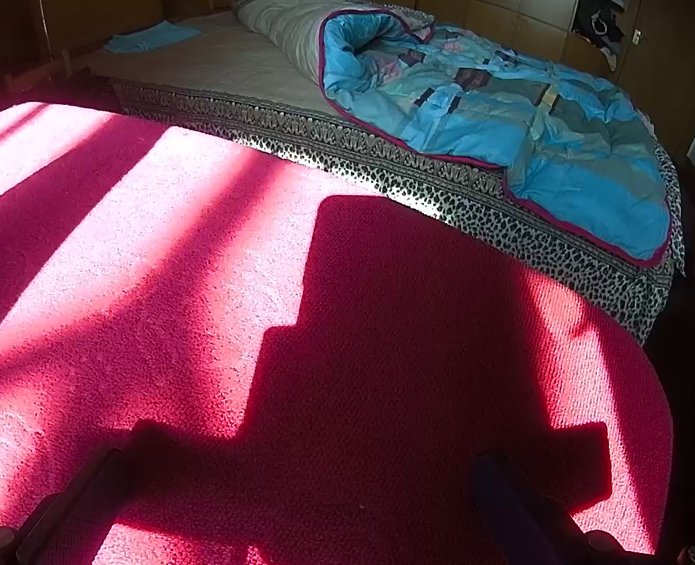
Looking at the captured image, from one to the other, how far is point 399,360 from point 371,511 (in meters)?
0.053

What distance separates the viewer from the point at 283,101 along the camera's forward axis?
863 mm

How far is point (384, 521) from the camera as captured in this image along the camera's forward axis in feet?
0.335

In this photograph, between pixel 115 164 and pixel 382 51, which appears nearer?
pixel 115 164

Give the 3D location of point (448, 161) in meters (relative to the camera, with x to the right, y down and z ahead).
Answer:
(0.189, -0.227, 0.730)

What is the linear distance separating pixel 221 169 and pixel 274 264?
0.269 ft

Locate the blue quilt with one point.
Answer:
[507, 119]

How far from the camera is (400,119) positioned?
751mm

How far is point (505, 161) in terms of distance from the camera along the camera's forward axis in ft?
2.212

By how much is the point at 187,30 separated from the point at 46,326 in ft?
5.825

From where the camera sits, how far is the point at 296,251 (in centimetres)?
17.2

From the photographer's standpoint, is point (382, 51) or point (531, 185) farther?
point (382, 51)

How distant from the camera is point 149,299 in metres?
0.149

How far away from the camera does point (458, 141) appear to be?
0.713 metres

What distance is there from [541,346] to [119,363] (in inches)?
6.35

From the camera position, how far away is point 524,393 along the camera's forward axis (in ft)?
0.444

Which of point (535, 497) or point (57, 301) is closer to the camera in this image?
point (535, 497)

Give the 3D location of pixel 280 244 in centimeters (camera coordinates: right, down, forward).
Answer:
(-2.8, -1.7, 17.5)
